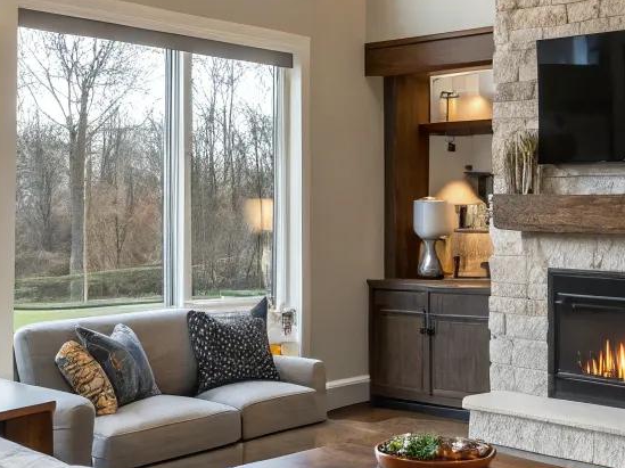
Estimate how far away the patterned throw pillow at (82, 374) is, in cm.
448.4
